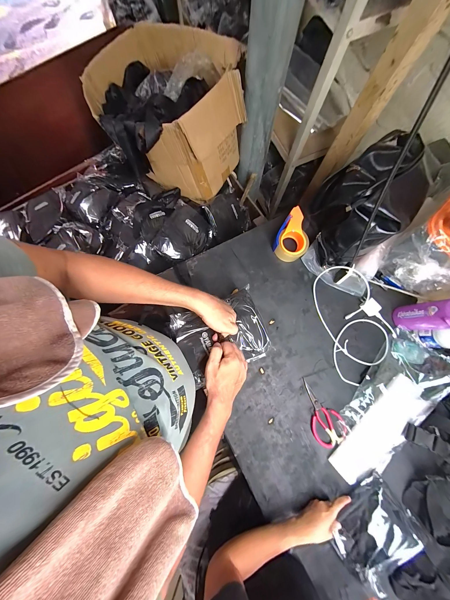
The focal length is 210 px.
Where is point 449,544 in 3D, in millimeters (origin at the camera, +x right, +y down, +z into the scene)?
(565, 617, 521)

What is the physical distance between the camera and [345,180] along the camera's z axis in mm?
583

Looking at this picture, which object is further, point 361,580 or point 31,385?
point 361,580

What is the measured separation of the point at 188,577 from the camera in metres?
0.622

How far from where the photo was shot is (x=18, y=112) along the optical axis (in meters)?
1.110

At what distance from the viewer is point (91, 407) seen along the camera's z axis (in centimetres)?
20.7

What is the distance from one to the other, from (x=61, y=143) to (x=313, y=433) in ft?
6.341

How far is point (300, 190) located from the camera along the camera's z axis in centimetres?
127.6

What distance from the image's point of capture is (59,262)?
0.315 meters

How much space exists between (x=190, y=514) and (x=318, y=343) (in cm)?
55.3

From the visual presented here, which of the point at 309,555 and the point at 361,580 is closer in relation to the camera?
the point at 361,580

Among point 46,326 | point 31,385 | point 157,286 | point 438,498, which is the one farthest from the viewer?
point 438,498

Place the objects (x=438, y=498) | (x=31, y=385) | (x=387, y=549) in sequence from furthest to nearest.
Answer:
(x=438, y=498) > (x=387, y=549) > (x=31, y=385)

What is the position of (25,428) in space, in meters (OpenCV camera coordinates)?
(-0.150, 0.097, 0.156)

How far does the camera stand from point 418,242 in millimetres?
537

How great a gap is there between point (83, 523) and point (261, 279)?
0.623 meters

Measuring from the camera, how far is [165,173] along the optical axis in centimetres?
72.8

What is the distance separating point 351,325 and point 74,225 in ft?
3.524

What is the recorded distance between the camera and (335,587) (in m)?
0.534

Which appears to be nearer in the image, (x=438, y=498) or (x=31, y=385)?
(x=31, y=385)

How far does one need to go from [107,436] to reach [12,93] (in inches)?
67.97

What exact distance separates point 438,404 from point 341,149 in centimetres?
91.0

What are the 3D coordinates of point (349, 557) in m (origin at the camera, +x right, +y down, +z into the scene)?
(0.314, 0.649, 0.521)
